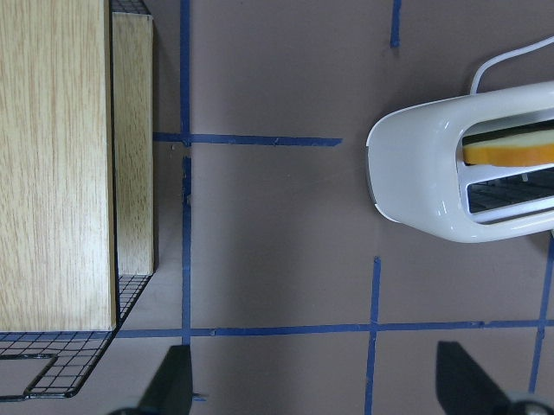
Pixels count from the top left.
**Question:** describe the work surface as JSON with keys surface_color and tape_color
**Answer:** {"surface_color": "grayish brown", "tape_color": "blue"}

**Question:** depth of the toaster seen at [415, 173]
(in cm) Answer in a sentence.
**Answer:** In camera coordinates, the toaster seen at [415, 173] has a depth of 36.4 centimeters.

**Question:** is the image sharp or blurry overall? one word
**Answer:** Sharp

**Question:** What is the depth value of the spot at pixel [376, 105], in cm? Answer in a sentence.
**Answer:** Measured from the camera, the spot at pixel [376, 105] is 48.5 centimeters away.

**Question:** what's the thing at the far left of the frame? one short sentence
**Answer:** It's a black wire rack with light wood-grain boards in it.

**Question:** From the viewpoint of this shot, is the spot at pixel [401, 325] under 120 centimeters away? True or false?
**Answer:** true

